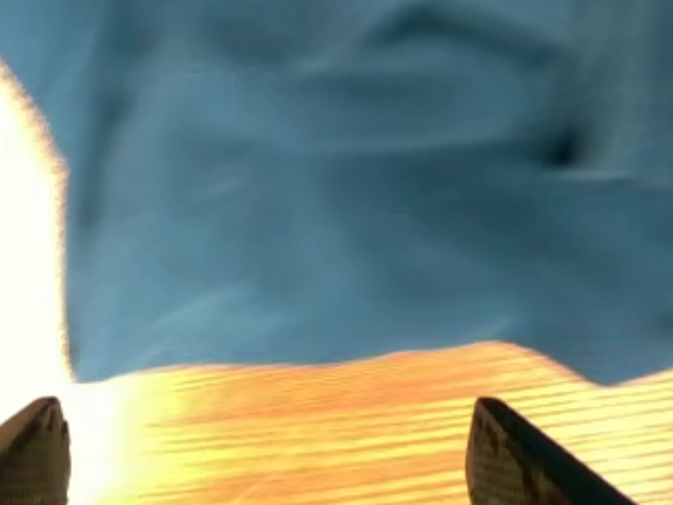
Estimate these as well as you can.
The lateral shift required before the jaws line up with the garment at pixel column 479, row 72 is fifty-six millimetres to the right.
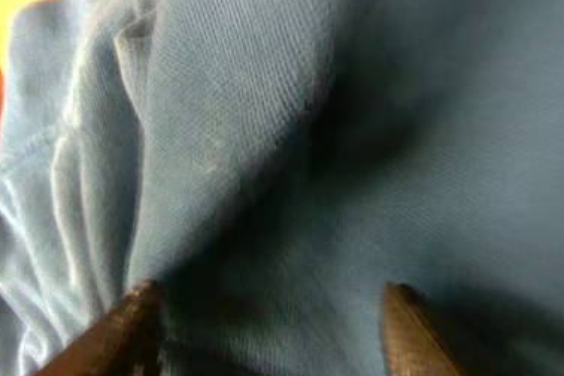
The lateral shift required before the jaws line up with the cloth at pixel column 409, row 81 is twenty-seven millimetres to the right.
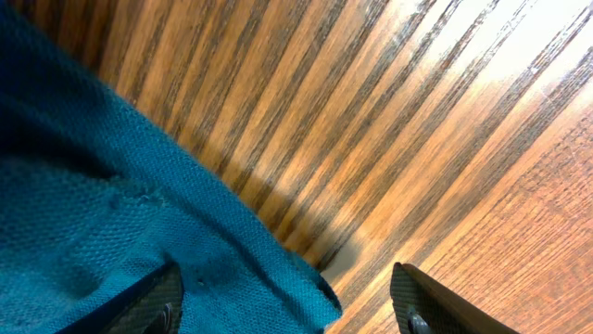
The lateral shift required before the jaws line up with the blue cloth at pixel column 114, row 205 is forty-eight millimetres to the left.
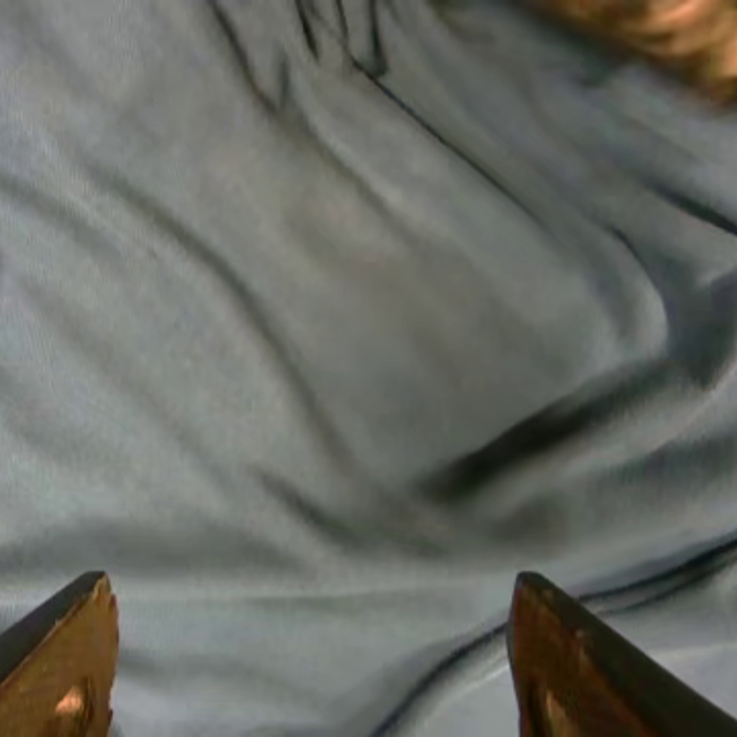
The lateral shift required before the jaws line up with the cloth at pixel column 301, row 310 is five millimetres to the left.
